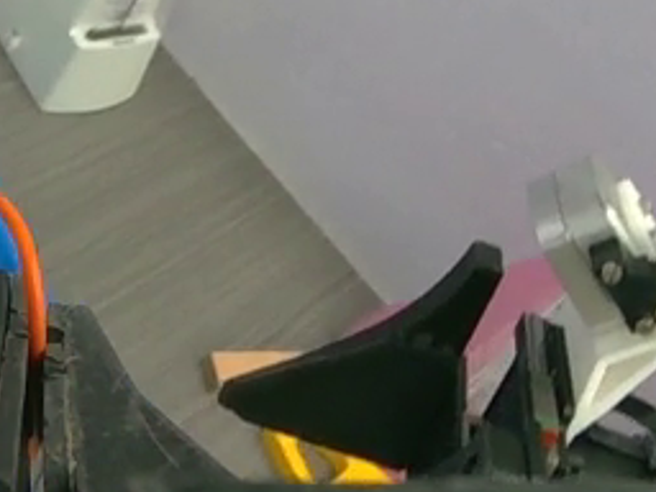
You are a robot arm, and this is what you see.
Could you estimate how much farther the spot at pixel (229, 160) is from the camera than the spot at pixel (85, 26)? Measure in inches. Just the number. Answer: 5
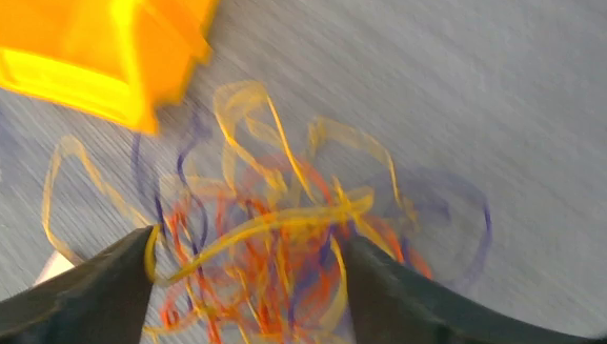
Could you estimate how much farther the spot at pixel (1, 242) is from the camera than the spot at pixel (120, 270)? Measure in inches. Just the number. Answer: 7
